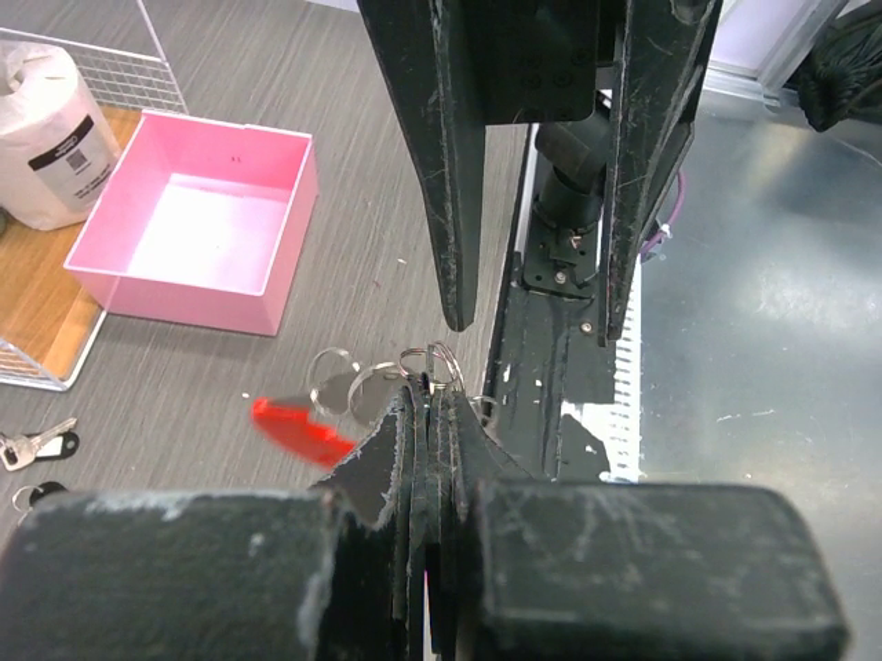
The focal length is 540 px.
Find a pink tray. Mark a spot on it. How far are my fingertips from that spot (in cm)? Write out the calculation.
Where the fingertips would meet: at (430, 399), depth ≈ 14.9 cm
Pink tray: at (190, 240), depth ≈ 49.7 cm
Forward = object depth - fingertip depth = 49.7 - 14.9 = 34.8 cm
Right of the fingertips ≈ -22.9 cm
Down from the fingertips ≈ -10.4 cm
Distance = √(forward² + right² + down²) = √(34.8² + (-22.9)² + (-10.4)²) = 42.9 cm
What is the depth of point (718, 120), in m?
0.653
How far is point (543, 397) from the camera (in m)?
0.466
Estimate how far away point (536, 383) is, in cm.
47.1
